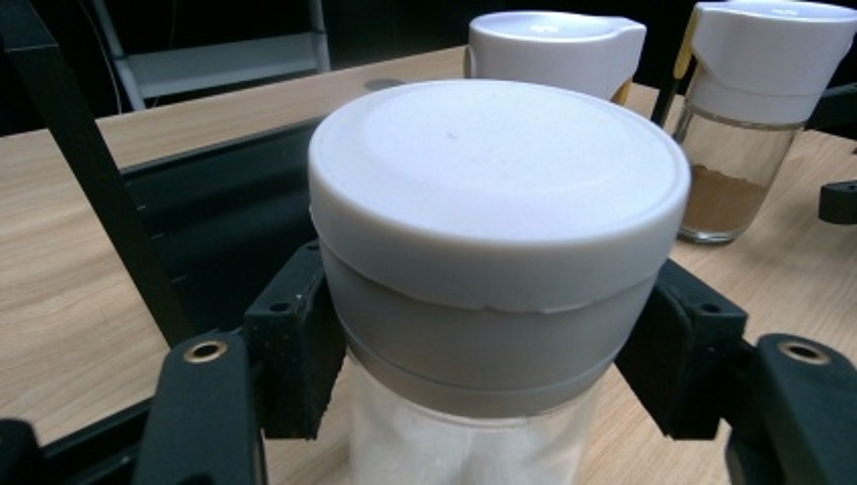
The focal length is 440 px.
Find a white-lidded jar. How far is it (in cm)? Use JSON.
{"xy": [498, 186], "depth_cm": 4.7}
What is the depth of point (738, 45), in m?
0.211
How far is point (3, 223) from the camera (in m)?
0.282
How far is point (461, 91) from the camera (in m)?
0.067
